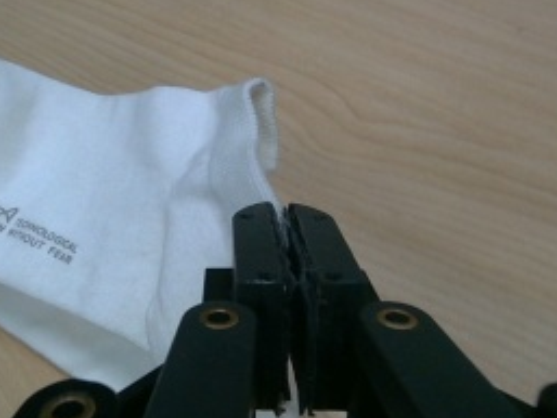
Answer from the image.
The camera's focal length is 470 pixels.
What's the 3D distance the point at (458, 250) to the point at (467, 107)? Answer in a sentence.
The point at (467, 107) lies at a distance from the point at (458, 250) of about 3.0 inches.

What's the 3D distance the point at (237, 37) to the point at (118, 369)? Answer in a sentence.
The point at (118, 369) lies at a distance from the point at (237, 37) of about 7.6 inches.

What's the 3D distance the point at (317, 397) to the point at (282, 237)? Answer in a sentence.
The point at (282, 237) lies at a distance from the point at (317, 397) of about 1.3 inches.

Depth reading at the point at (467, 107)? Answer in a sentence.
In camera coordinates, the point at (467, 107) has a depth of 8.9 inches.

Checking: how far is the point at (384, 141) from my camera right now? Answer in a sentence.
Measured from the camera, the point at (384, 141) is 8.6 inches away.

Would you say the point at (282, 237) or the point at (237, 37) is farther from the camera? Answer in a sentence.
Of the two, the point at (282, 237) and the point at (237, 37), the farther is the point at (237, 37).

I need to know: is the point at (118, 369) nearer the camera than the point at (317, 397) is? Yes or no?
no

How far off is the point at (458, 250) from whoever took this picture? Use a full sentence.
The distance between the camera and the point at (458, 250) comes out to 7.3 inches.

